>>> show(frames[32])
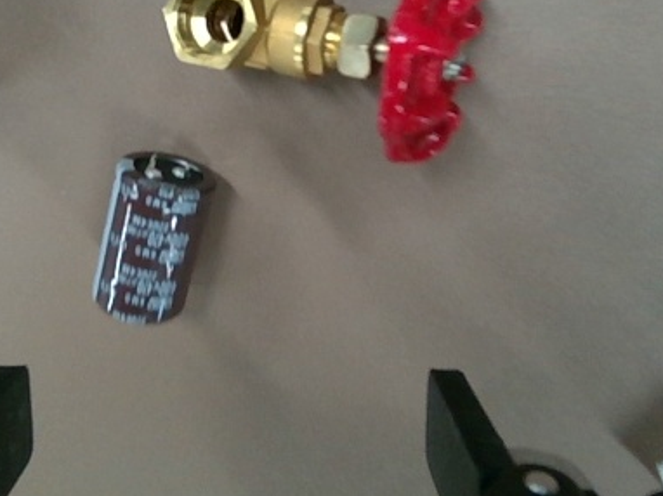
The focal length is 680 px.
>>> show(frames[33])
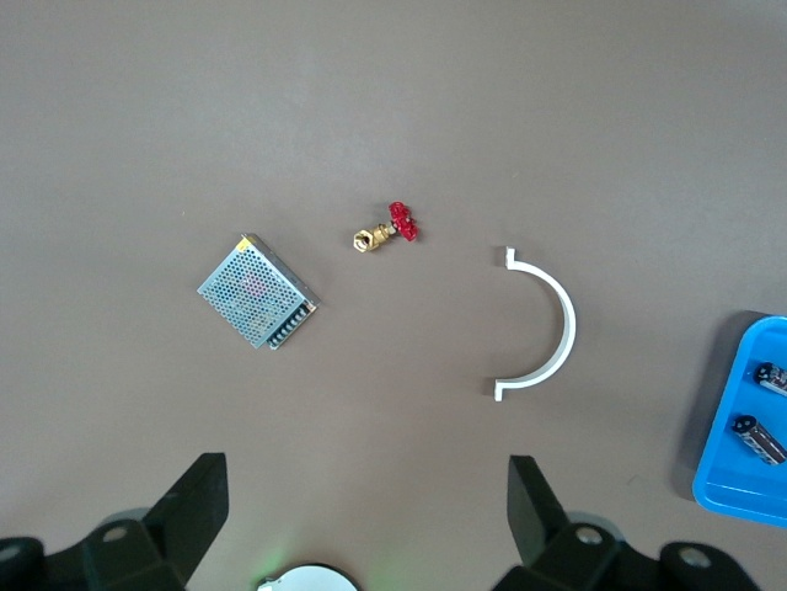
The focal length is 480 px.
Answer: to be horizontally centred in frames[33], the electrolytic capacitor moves left.
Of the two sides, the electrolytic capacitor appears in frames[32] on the left.
